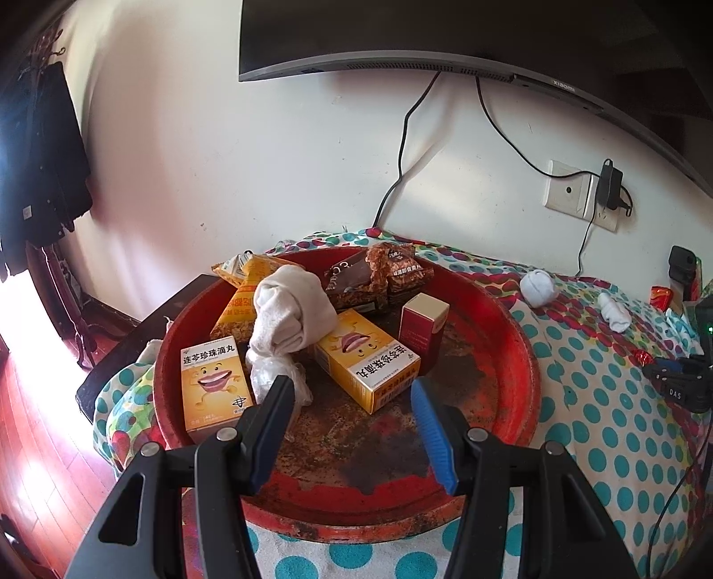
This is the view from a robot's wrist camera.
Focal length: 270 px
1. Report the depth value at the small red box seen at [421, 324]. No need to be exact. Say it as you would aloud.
Twenty centimetres.
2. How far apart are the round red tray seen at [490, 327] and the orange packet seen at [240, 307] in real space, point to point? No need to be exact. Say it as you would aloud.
Twenty-five centimetres.
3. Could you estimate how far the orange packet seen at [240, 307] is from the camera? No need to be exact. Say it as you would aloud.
Twenty-three centimetres.
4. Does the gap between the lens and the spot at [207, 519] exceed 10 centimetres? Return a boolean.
False
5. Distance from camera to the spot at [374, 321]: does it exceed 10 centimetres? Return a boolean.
True
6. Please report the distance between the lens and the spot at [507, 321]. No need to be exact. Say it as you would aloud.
Twenty-four centimetres.
